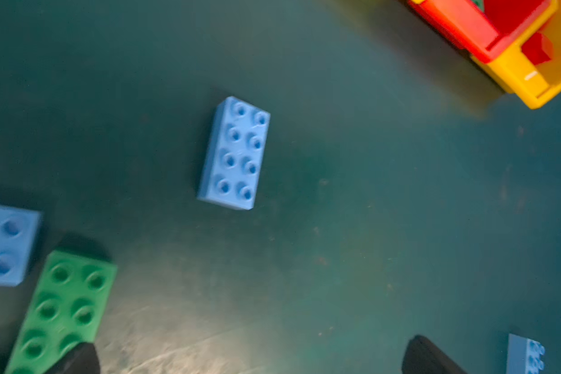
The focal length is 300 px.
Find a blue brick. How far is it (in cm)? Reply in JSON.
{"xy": [525, 365], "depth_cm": 35.6}
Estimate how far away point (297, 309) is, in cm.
23.3
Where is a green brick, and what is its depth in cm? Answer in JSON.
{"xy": [71, 292], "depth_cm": 15.0}
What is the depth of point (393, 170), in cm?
29.4
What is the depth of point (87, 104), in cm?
17.5
